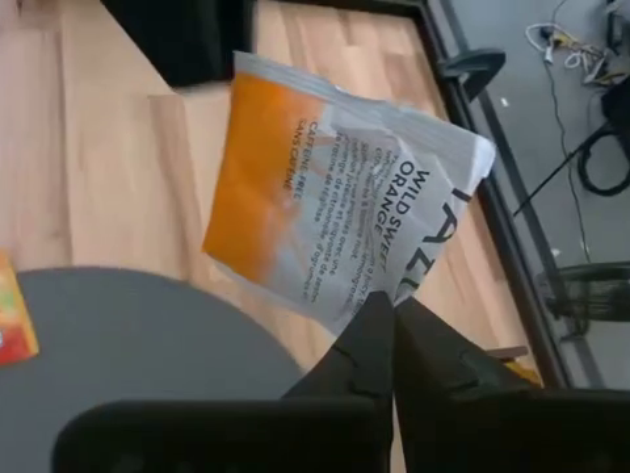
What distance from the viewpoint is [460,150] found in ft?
0.310

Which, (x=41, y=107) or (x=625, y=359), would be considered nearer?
(x=41, y=107)

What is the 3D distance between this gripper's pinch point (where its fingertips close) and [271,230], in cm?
3.9

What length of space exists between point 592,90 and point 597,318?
59.92 inches

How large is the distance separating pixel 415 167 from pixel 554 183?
1.912 metres

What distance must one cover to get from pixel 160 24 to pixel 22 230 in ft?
0.951

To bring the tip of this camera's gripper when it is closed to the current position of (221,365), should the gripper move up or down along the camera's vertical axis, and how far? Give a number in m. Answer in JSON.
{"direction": "down", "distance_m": 0.077}

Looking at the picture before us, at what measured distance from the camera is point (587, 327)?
1515 millimetres

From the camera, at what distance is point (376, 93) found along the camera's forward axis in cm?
47.2

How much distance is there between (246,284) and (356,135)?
2.09 inches

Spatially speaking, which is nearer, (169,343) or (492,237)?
(169,343)

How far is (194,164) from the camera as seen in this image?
376 millimetres

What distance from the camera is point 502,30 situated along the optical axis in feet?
6.731

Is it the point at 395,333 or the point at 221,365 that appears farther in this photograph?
the point at 221,365

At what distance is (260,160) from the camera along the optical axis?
0.115 m

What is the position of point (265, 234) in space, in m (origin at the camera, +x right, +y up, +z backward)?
(-0.013, 0.001, -0.119)

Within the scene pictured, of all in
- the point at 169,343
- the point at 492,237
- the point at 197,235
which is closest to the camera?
the point at 169,343

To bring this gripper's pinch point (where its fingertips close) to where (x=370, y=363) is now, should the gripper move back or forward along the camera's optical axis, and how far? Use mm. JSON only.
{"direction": "back", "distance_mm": 41}

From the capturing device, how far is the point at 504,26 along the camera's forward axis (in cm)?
207.3

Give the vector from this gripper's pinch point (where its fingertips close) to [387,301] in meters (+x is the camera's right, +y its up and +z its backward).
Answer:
(-0.002, 0.004, 0.011)

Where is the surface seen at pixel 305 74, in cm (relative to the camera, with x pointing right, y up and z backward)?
(-0.2, 4.0, -10.6)

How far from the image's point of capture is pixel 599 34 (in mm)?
2312

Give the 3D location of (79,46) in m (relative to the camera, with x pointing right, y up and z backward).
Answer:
(-0.204, 0.165, -0.385)

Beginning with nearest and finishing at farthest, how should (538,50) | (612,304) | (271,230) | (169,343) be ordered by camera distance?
1. (271,230)
2. (169,343)
3. (612,304)
4. (538,50)

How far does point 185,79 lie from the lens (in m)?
0.097

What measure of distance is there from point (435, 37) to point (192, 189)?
359 mm

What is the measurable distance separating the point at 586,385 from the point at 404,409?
5.611 ft
